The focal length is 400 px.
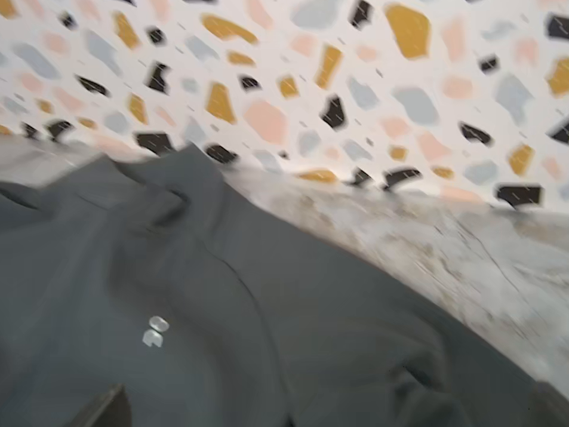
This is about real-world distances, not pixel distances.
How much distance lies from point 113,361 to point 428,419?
0.805 ft

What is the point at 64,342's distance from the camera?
0.37m

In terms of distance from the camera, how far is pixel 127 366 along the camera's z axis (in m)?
0.34

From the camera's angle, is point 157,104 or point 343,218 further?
point 157,104

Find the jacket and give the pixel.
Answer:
(12, 316)

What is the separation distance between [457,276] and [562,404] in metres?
0.34

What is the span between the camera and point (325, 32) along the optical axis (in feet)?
1.40

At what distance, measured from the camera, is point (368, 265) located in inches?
15.48

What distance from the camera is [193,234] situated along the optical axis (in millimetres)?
443

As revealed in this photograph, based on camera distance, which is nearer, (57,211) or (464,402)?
(464,402)

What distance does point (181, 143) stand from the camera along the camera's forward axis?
581 millimetres

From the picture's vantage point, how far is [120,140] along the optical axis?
1.993 feet

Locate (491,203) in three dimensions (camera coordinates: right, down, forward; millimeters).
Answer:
(269, -12, 495)

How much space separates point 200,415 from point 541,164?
432 millimetres

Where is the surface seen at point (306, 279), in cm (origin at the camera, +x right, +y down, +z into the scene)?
(2.4, 5.8, 39.6)

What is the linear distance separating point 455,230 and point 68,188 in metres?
0.44

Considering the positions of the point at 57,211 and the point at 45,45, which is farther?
the point at 45,45

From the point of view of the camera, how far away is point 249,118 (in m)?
0.52
